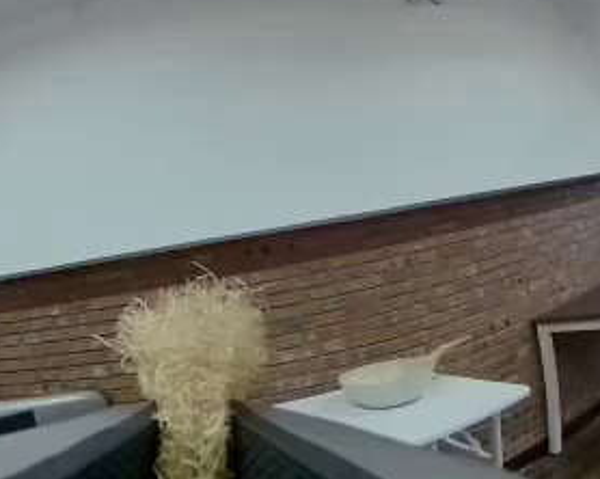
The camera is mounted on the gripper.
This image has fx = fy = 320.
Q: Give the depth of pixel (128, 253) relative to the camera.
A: 1.17 meters
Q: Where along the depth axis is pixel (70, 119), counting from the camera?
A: 1.24 meters
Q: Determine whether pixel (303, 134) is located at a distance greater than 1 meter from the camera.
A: yep
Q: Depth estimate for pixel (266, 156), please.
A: 1.41 meters
